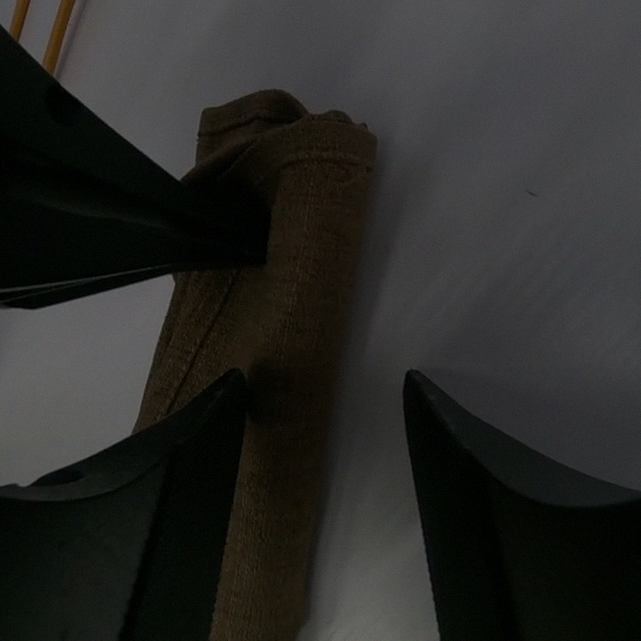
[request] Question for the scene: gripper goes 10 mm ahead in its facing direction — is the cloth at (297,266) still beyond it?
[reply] yes
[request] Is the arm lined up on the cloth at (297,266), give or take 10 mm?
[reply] no
